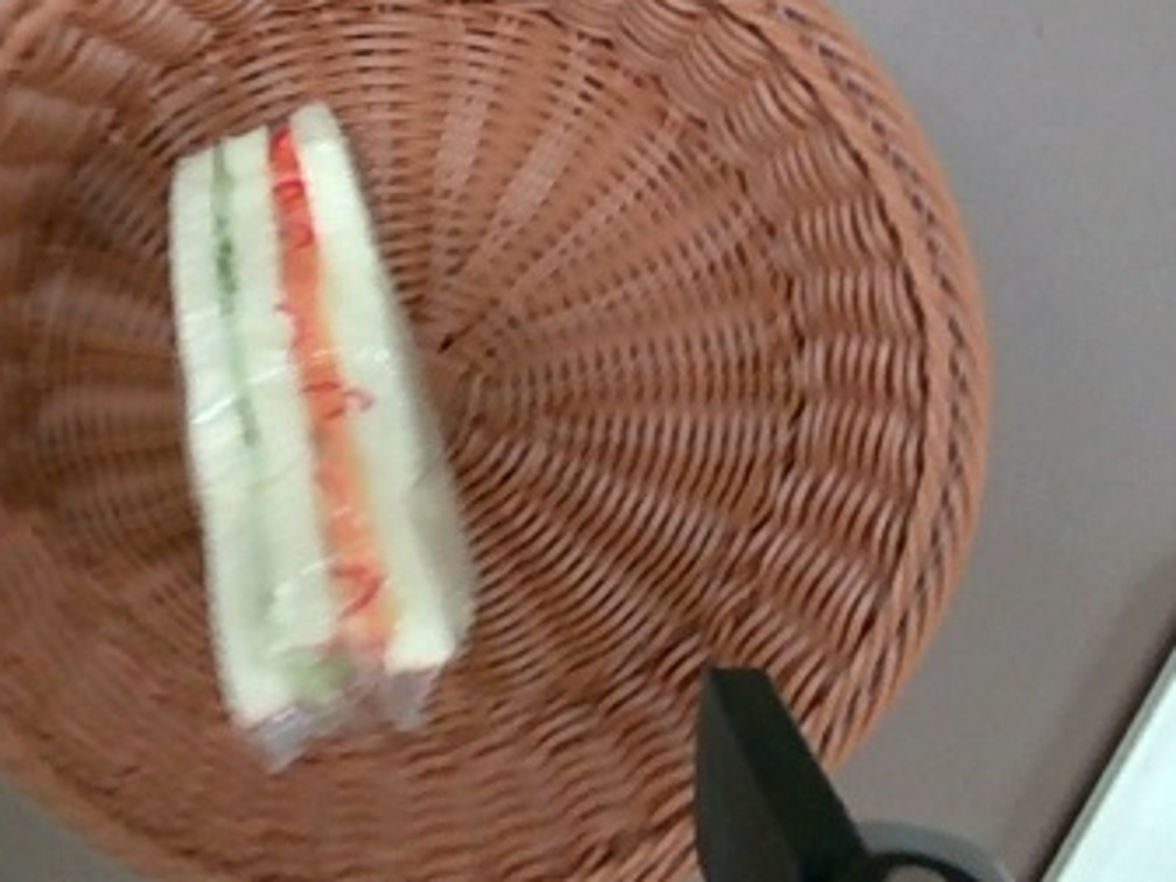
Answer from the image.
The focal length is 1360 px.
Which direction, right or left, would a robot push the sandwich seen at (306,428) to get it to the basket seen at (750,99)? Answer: right
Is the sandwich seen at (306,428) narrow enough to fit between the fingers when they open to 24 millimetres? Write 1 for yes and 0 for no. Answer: 0
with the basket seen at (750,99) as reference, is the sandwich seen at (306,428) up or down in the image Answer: down
